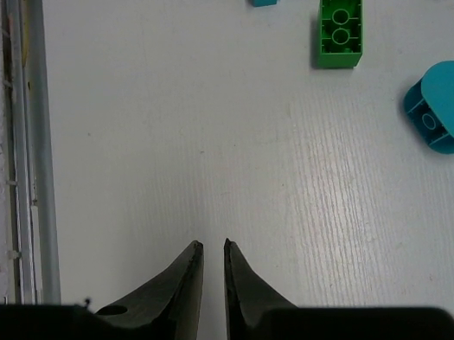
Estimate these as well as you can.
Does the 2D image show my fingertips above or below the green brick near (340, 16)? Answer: below
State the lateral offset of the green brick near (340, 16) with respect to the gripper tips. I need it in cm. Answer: right 9.4cm
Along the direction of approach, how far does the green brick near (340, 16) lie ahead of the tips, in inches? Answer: roughly 8.1in
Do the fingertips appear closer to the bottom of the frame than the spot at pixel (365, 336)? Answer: no
